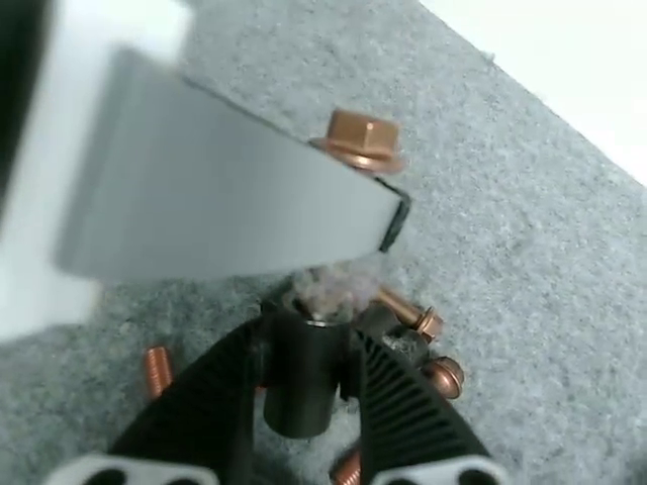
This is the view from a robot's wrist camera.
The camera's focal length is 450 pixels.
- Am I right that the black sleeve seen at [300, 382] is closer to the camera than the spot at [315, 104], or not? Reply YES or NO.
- YES
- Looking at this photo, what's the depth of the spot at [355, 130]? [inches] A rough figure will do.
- 4 in
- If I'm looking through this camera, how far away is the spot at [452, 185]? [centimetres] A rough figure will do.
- 31 cm
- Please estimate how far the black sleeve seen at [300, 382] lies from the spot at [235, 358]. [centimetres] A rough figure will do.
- 2 cm
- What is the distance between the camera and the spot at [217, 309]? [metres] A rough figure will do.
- 0.20 m
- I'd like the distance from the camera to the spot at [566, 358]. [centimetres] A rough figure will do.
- 25 cm
